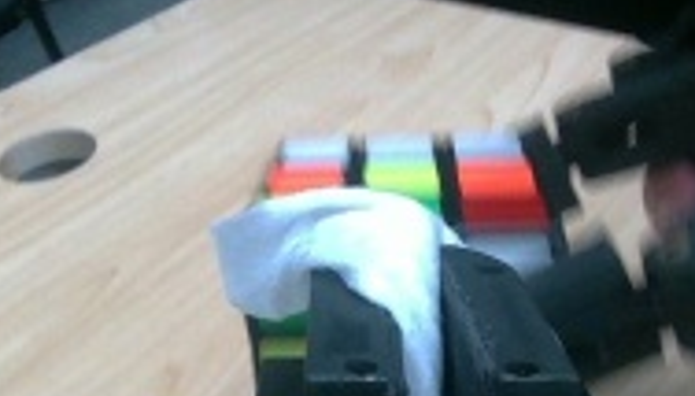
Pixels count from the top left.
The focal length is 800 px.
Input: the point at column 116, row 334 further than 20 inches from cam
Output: No
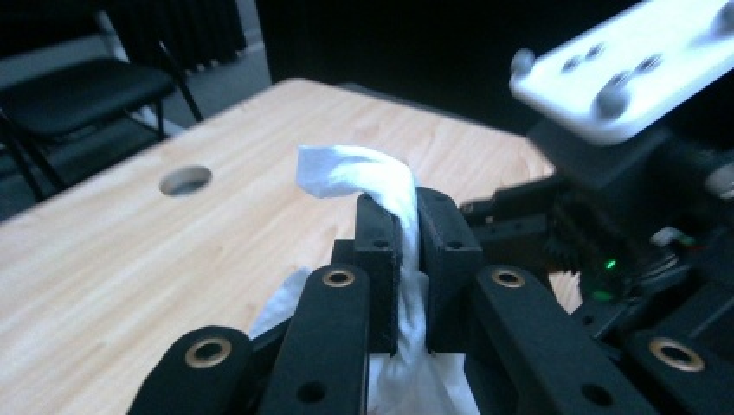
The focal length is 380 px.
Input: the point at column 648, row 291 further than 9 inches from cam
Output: No
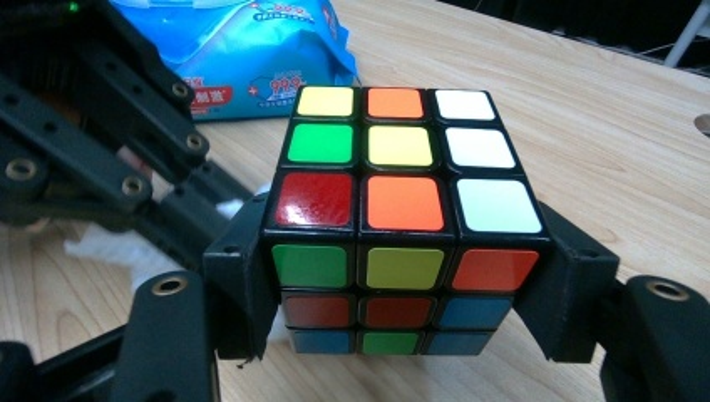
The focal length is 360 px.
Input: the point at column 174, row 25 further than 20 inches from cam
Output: No
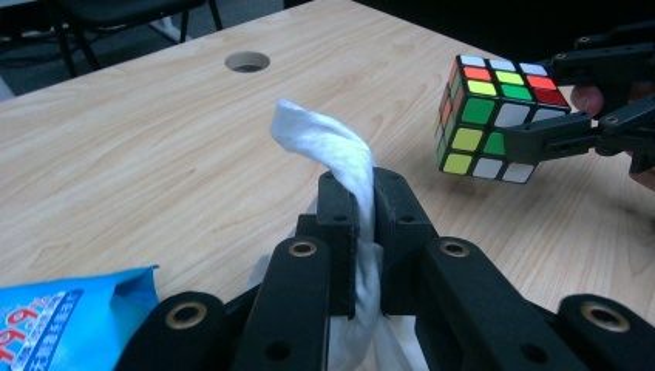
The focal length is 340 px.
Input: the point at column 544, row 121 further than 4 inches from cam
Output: Yes
